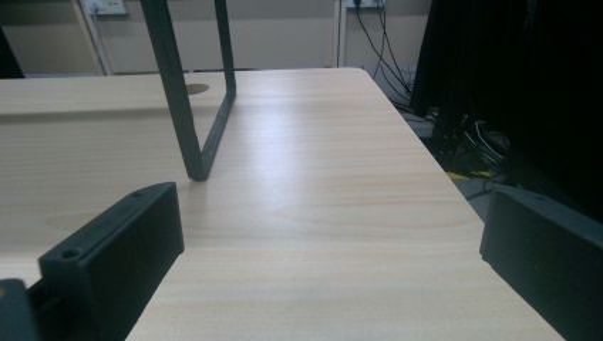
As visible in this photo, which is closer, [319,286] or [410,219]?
[319,286]

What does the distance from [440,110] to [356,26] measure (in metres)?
0.511

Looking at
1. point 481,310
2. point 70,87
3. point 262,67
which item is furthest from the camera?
point 262,67

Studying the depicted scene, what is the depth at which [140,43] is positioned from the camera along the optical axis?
1.328 metres

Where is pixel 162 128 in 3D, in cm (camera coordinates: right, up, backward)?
(-14.6, 4.5, -32.7)

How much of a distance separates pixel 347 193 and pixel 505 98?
1.153m

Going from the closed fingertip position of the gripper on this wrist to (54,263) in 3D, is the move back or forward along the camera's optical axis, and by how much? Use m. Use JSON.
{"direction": "back", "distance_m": 0.059}

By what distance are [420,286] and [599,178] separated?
97.6 cm

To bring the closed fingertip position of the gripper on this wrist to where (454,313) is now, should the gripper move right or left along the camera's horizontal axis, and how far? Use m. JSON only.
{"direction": "right", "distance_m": 0.062}

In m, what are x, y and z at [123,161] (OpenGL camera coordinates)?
(-0.157, 0.008, -0.271)

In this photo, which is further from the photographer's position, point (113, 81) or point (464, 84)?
point (464, 84)

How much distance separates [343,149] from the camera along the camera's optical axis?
0.273 meters

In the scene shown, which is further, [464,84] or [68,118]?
[464,84]

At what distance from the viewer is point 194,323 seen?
142 mm

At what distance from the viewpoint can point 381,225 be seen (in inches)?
7.55

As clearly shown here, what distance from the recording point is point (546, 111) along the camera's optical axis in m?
0.942

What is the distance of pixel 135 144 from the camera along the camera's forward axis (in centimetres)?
29.8

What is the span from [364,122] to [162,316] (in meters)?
0.247

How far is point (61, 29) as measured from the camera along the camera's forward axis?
4.197 feet

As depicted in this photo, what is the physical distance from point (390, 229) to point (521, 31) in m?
1.165

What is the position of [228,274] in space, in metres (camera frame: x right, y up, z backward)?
(-0.039, -0.056, -0.165)

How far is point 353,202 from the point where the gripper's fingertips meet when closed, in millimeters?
104

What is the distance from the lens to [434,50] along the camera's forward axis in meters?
1.147

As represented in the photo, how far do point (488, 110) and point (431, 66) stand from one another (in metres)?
0.318

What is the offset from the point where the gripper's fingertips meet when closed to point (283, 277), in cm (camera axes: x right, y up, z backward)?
(-1.8, -5.0, -5.0)

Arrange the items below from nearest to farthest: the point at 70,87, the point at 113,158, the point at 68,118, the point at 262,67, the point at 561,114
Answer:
the point at 113,158, the point at 68,118, the point at 70,87, the point at 561,114, the point at 262,67

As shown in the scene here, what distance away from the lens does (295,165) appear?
0.834 ft
